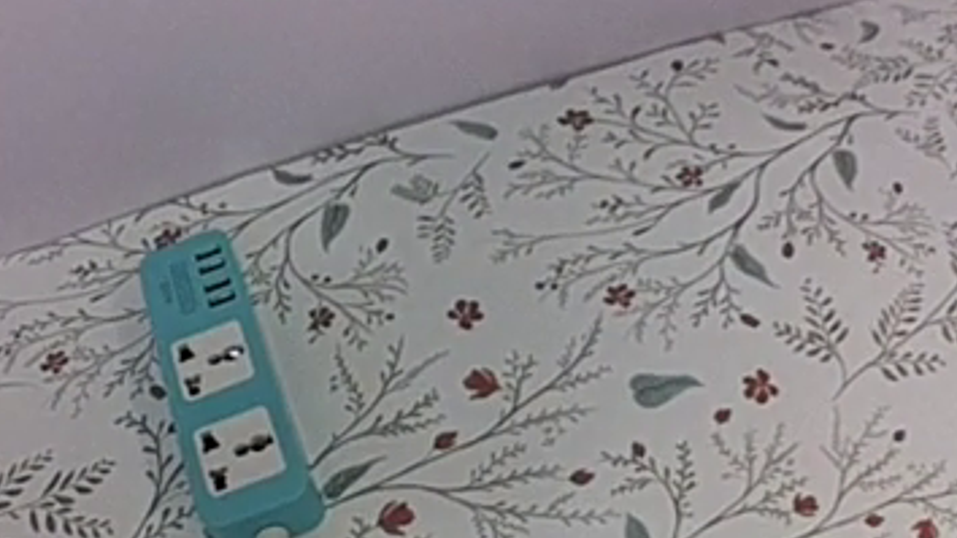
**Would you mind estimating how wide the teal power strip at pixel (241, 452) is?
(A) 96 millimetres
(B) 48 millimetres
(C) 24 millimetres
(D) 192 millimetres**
B

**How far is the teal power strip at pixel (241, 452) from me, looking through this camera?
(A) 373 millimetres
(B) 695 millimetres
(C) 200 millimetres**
A

